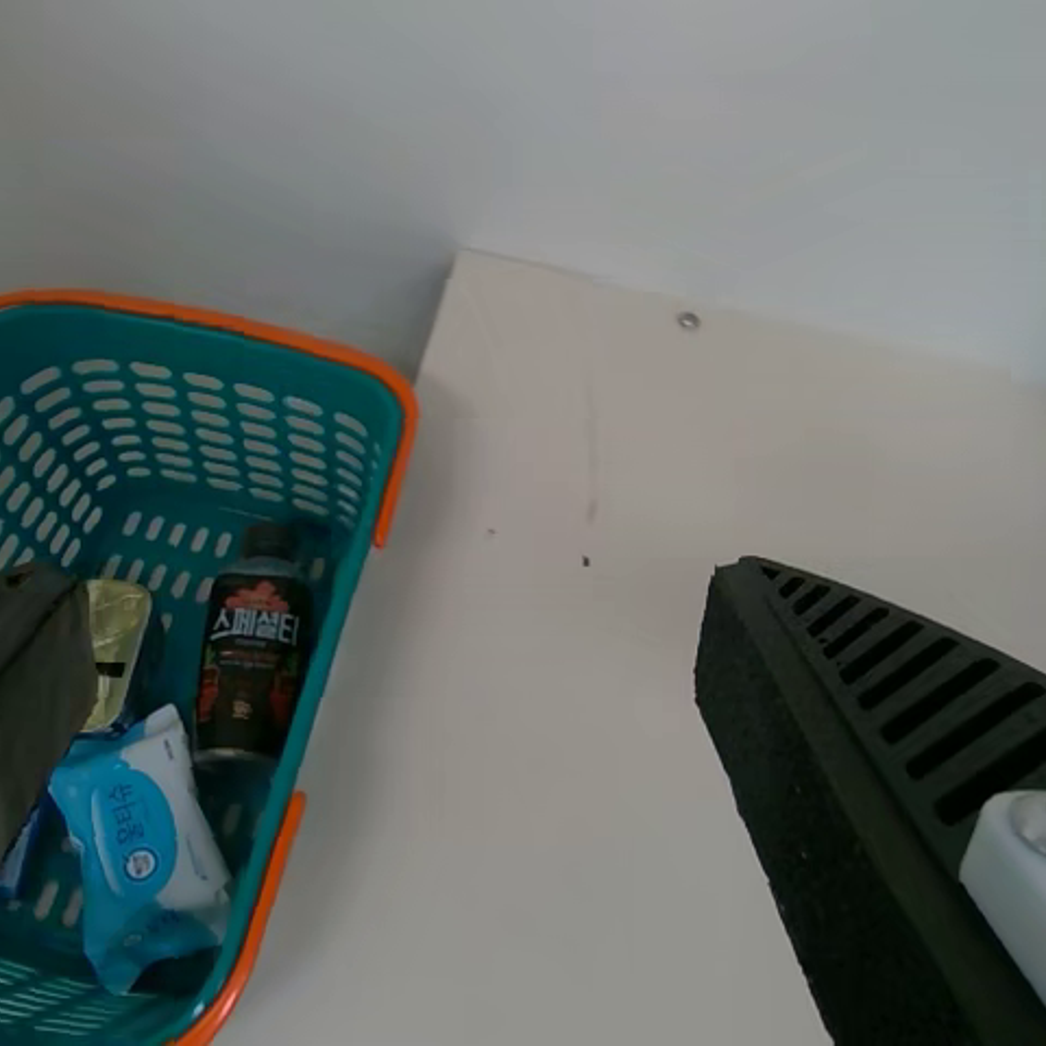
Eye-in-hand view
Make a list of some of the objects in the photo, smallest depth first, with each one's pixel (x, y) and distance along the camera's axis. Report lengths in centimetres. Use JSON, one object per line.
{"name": "blue wet wipes pack", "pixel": [153, 872], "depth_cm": 47.3}
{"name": "dark brown bottle", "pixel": [258, 633], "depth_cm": 53.5}

